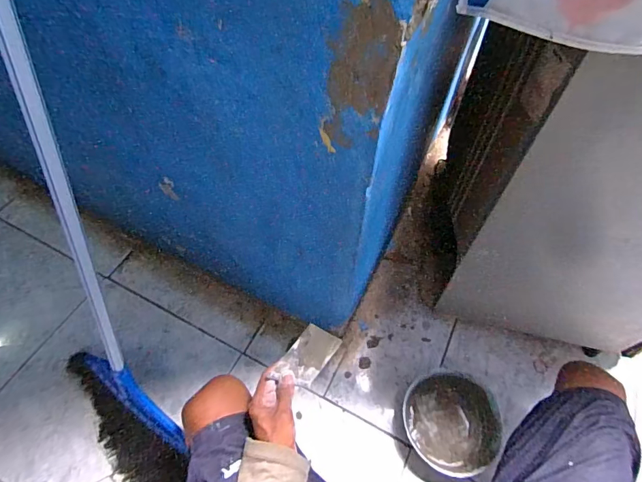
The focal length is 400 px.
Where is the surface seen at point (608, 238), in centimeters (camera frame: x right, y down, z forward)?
(54.1, -0.6, 73.9)

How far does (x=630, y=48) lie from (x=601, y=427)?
0.56 meters

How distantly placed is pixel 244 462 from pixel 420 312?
55.9 cm

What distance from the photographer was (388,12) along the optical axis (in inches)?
10.40

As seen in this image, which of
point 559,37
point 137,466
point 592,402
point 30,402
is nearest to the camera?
point 559,37

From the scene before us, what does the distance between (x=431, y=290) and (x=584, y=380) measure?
371 millimetres

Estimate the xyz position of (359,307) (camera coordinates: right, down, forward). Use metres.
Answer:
(0.094, 0.156, 0.970)

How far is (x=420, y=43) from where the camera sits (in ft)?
2.57

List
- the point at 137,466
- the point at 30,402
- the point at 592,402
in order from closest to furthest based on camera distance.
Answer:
the point at 592,402 → the point at 137,466 → the point at 30,402

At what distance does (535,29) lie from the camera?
1.070 ft

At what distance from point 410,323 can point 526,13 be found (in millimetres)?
748

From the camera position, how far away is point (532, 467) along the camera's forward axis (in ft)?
1.97

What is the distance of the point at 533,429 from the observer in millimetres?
632

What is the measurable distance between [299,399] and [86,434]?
0.44 m

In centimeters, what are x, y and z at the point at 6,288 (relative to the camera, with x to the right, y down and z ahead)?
(-75.3, 11.2, 100.2)

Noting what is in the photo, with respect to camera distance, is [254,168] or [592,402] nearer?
[592,402]

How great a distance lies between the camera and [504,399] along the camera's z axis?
33.94 inches

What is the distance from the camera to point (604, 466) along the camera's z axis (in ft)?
1.92

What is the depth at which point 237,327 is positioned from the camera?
3.140 feet

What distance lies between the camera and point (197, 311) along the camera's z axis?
3.250 ft

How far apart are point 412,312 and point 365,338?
0.14 metres

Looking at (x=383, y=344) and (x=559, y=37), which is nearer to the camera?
(x=559, y=37)
